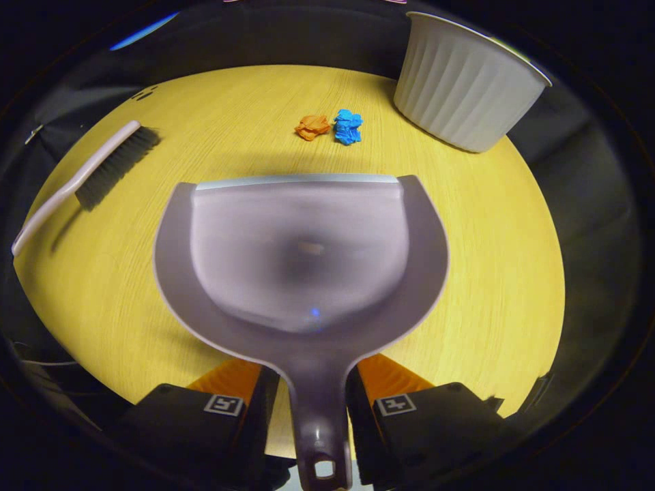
Need to know how much deeper point 493,210 is than point 389,365. A rough figure will do. Say it as you would aloud. One hundred fifteen millimetres.
Point 212,121 or point 134,185: which one is nearer the camera? Point 134,185.
distance camera point 250,382
A rough figure will do. Say it as you would aloud. Eighty-seven millimetres.
